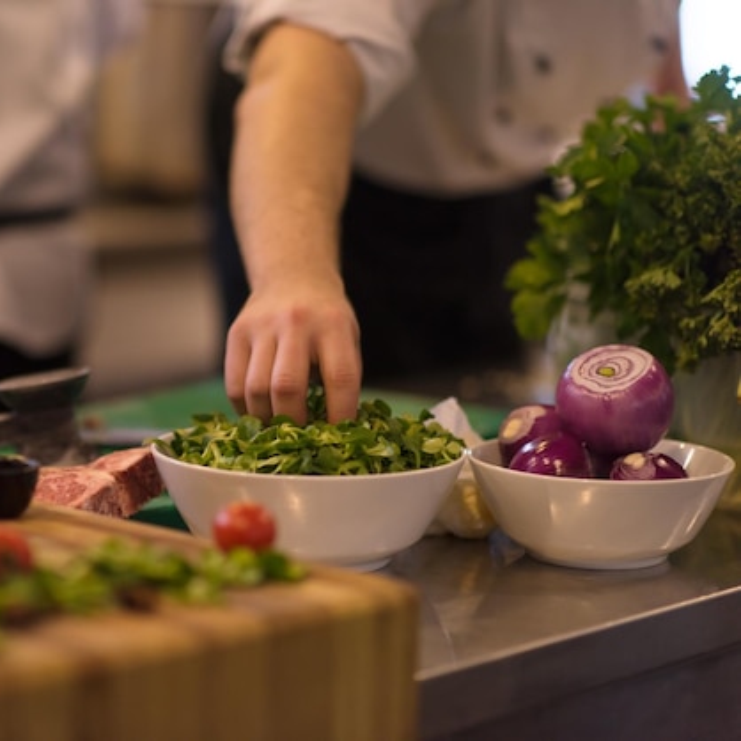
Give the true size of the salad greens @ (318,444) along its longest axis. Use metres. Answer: 0.20
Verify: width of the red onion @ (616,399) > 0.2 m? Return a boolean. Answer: False
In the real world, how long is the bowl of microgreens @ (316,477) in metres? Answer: 0.19
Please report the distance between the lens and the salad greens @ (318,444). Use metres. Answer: 1.55
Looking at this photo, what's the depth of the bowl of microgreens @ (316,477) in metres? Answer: 1.50
